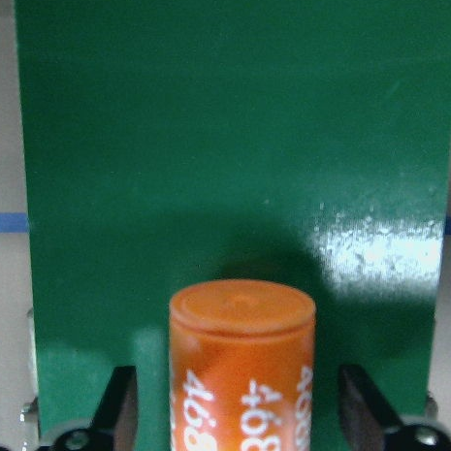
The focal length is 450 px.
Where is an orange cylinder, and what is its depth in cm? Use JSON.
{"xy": [241, 334], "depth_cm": 12.6}
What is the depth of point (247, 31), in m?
0.15
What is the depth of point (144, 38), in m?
0.15
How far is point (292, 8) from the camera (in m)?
0.15
